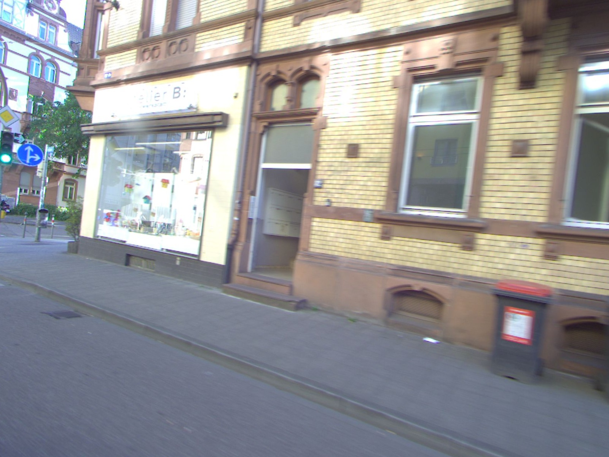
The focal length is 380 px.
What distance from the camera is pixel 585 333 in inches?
187

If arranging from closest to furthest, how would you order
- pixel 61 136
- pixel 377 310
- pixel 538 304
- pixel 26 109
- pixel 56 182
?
pixel 538 304
pixel 377 310
pixel 61 136
pixel 26 109
pixel 56 182

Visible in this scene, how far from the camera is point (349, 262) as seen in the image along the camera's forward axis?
20.7 feet

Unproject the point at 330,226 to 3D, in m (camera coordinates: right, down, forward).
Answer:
(0.46, -0.04, 6.60)

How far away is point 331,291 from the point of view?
6.38m

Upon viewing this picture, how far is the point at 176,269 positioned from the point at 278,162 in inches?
128

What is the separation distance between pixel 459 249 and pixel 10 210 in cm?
4121

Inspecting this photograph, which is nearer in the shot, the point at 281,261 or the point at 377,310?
the point at 377,310

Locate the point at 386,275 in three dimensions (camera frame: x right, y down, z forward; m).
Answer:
(1.28, 0.72, 5.92)

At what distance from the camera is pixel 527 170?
16.7 feet

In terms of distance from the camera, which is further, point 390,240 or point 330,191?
point 330,191

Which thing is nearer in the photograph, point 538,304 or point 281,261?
point 538,304

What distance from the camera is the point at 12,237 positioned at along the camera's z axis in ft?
52.3

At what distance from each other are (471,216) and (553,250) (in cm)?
107

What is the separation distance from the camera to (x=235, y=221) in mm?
7548

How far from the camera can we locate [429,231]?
18.8 ft

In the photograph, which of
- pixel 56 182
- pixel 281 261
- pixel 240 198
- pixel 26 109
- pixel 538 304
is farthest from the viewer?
pixel 56 182

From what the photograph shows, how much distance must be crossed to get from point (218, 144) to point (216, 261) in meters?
2.34

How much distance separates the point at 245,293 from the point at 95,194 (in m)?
5.97

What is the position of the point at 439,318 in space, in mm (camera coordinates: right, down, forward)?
(2040, 1314, 5656)

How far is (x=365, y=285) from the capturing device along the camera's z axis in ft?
19.9

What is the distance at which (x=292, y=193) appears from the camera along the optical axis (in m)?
9.49

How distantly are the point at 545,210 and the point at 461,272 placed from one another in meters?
1.31
